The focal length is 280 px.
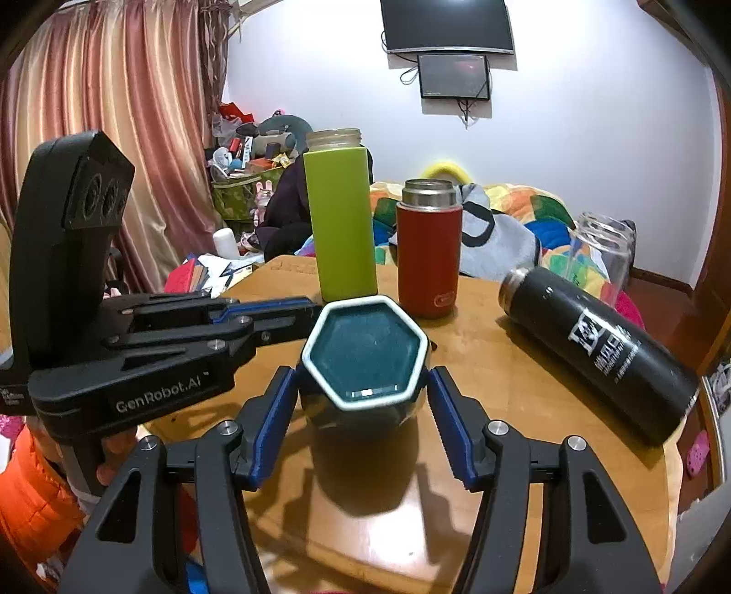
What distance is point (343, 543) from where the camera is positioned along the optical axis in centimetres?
10.8

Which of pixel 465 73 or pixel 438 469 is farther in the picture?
pixel 465 73

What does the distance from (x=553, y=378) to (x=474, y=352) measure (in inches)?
2.99

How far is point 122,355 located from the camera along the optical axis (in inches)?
2.87

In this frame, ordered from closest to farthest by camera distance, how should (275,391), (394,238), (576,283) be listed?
1. (275,391)
2. (576,283)
3. (394,238)

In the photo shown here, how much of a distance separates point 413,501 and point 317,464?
0.063 m

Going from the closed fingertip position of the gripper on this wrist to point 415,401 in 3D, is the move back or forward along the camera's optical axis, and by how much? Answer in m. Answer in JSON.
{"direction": "back", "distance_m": 0.024}

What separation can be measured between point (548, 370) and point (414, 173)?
171.8cm

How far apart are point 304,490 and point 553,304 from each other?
0.224m

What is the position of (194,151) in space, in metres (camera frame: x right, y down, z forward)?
(-1.163, -1.074, 1.539)

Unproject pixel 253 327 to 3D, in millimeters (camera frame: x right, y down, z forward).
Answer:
(-48, 11, 122)

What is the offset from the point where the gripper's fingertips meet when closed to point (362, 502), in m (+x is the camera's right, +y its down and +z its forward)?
(0.001, 0.075, 0.001)

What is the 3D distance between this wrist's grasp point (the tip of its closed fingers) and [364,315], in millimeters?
31

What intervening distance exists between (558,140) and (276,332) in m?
1.832

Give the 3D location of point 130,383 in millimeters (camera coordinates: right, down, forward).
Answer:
(-68, 24, 62)

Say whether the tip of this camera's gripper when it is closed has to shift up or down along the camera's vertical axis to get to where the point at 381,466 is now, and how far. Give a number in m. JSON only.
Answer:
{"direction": "down", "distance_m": 0.062}

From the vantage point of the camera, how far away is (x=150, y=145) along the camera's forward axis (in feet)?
3.944

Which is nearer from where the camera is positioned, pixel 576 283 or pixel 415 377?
pixel 415 377

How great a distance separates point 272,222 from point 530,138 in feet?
4.905

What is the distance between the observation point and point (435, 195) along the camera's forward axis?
0.714 ft

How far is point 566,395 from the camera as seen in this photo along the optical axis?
0.170 m

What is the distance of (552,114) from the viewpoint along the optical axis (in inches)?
41.61

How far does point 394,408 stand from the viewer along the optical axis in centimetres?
9.9

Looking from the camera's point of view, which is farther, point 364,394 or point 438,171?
point 438,171

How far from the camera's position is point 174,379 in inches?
3.00

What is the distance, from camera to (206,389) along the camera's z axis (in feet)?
0.291

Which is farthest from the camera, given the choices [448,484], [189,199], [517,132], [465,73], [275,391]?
[189,199]
